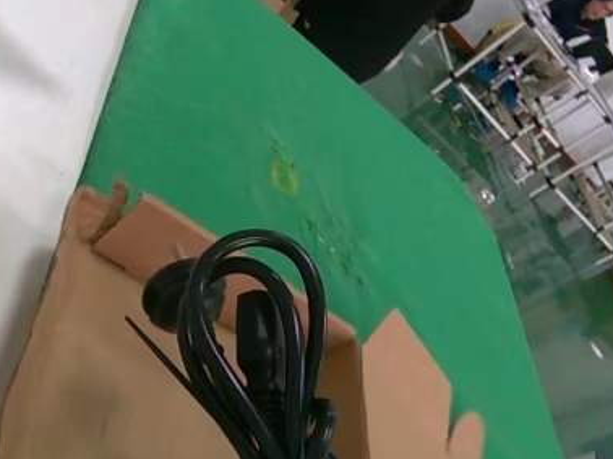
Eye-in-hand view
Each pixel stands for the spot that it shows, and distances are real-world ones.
Distance (point (156,370), point (584,235))	5.43 m
Distance (point (542,10), point (535,167))	1.09 m
Distance (point (529,302), point (125,34))	3.39 m
